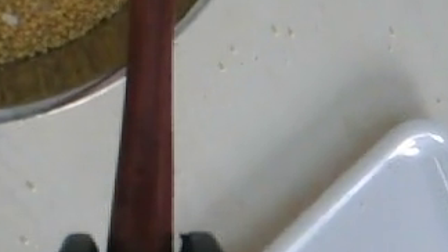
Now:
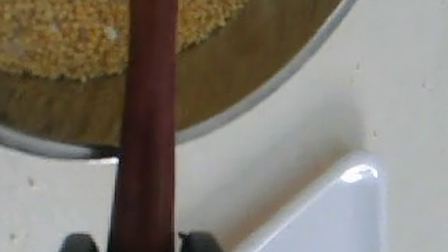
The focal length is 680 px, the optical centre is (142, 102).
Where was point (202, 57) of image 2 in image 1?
[112, 29]
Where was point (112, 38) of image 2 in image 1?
[13, 23]
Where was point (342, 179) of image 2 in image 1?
[399, 152]
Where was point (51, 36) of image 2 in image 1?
out of view
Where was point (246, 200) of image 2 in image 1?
[286, 185]
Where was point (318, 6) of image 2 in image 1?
out of view
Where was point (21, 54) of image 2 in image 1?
out of view
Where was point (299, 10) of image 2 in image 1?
out of view
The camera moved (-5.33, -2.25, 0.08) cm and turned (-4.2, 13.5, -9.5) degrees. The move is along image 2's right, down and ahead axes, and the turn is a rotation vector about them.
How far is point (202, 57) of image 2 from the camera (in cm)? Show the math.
Same point in image 1: (112, 29)
Lens distortion: small
Without the rotation = (112, 29) rotated by (4.2, -13.5, 9.5) degrees = (-36, -44)
Shift in x = -36 - 202 = -238 px
Pixels from centre = -36 - 142 = -178 px
Depth = (focal length * move right - pixels from centre * move ahead) / shift = (680 * (-5.33) - (-178) * 0.08) / (-238) = (-3624.4 - (-14.24)) / (-238) = -3610.16 / (-238) = 15.2 cm
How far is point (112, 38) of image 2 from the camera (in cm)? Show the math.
Same point in image 1: (13, 23)
Lens distortion: small
Without the rotation = (13, 23) rotated by (4.2, -13.5, 9.5) degrees = (-145, -72)
Shift in x = -145 - 112 = -257 px
Pixels from centre = -145 - 142 = -287 px
Depth = (focal length * move right - pixels from centre * move ahead) / shift = (680 * (-5.33) - (-287) * 0.08) / (-257) = (-3624.4 - (-22.96)) / (-257) = -3601.44 / (-257) = 14.0 cm
